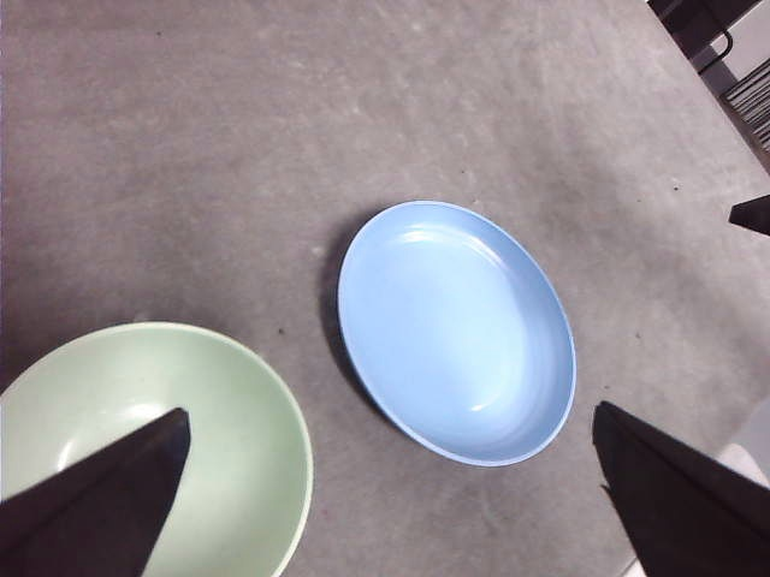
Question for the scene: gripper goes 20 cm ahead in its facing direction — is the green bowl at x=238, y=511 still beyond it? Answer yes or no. no
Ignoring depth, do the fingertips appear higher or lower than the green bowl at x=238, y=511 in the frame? The fingertips are higher in the frame.
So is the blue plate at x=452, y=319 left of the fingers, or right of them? Right, judging by the image.
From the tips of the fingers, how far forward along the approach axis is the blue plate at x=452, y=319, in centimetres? Around 27.0 cm to go.
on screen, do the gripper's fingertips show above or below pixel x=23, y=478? In the shot, the gripper's fingertips are above pixel x=23, y=478.
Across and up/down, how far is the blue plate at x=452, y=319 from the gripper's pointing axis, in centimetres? Move 4.3 cm to the right and 9.3 cm down.
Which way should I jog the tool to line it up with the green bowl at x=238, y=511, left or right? I'm going with left.
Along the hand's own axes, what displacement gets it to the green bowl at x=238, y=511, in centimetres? Using the gripper's own axes, the move from the fingertips to the green bowl at x=238, y=511 is 8.0 cm to the left, 13.2 cm down and 11.6 cm forward.
